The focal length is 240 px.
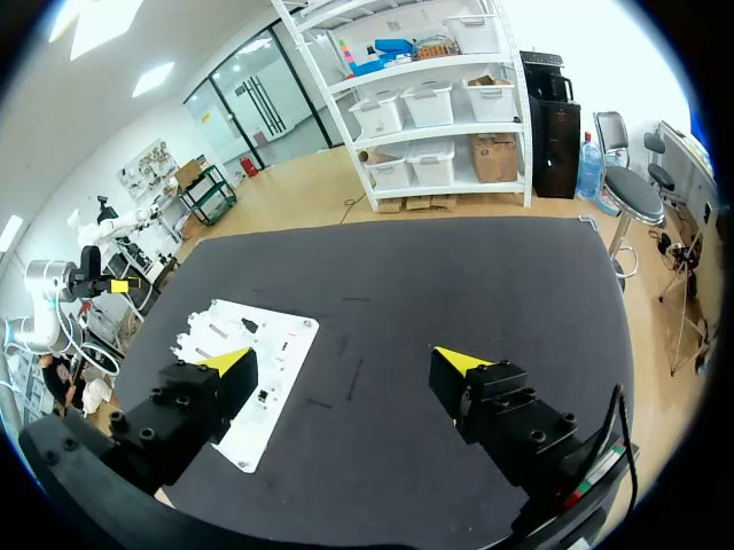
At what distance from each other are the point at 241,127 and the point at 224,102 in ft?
1.821

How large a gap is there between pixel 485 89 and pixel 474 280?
1.141 metres

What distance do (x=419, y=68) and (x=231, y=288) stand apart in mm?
1279

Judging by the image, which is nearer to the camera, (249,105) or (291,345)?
(291,345)

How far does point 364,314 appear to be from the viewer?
0.342m

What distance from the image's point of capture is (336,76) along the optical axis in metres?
2.046

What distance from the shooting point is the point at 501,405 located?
6.3 centimetres

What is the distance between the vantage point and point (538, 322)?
0.753 feet

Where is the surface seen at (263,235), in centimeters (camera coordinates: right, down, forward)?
(-24.2, -8.7, 61.8)

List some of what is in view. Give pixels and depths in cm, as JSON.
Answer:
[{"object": "board", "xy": [281, 350], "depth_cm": 31.5}]

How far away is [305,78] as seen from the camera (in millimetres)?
2340

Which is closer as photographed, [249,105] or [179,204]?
[249,105]

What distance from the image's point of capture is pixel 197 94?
2610 millimetres

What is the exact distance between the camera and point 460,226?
0.385 m

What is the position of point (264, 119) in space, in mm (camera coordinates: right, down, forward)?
(-1311, -2184, 2923)

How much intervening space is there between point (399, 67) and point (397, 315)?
1.259 meters

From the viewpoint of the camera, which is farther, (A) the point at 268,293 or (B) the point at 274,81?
(B) the point at 274,81

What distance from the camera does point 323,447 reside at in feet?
0.750
